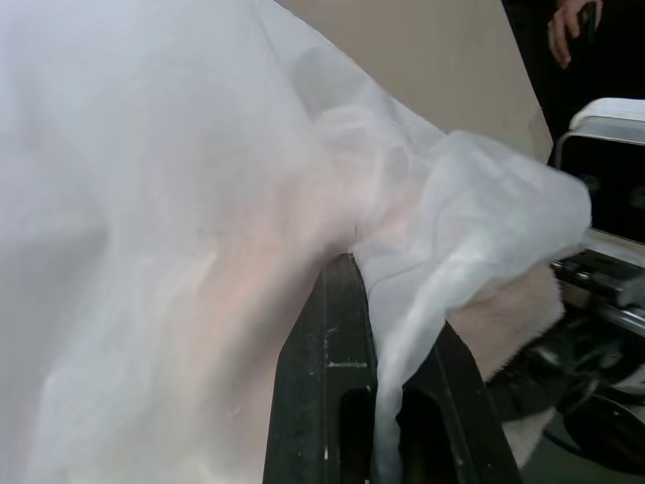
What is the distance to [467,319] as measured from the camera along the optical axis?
95 millimetres

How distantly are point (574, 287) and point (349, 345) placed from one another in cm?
10.6

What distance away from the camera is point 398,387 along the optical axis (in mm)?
61

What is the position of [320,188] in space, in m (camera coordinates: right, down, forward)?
(0.000, -0.014, 0.103)

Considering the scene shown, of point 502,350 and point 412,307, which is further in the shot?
point 502,350

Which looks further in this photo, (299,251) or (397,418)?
(299,251)

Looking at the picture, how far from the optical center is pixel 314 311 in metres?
0.07

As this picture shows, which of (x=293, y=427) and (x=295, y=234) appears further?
(x=295, y=234)

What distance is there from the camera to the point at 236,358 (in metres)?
0.09

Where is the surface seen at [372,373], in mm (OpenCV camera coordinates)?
(8, 20, 61)

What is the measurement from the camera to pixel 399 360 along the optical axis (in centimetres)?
6.2

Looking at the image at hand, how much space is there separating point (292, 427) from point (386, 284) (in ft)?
0.10

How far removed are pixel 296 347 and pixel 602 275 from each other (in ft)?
0.37

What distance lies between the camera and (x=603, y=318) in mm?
128

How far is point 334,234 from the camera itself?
0.313 ft

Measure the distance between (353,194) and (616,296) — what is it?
9.4 centimetres

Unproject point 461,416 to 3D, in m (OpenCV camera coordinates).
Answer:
(0.020, 0.025, 0.057)

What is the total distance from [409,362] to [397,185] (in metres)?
0.05

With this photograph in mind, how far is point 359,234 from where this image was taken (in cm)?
9.4

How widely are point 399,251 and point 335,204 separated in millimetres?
26

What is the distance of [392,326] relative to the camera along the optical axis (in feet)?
0.21
